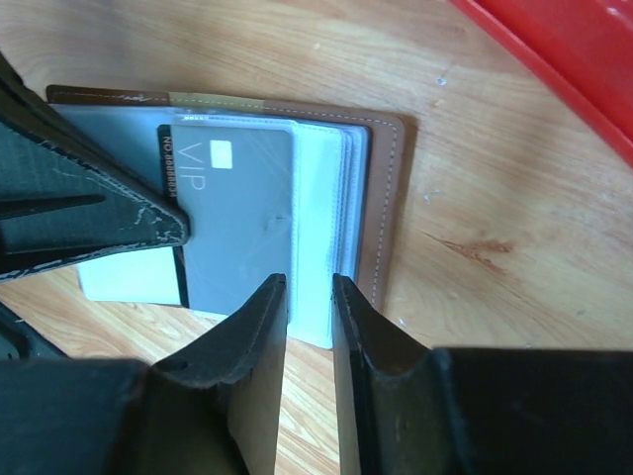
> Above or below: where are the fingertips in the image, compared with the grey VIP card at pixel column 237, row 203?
below
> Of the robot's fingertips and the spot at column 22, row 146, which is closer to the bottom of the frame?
the robot's fingertips
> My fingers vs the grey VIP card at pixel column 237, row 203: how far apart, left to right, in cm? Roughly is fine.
2 to the left
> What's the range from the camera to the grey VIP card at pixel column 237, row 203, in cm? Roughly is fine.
17
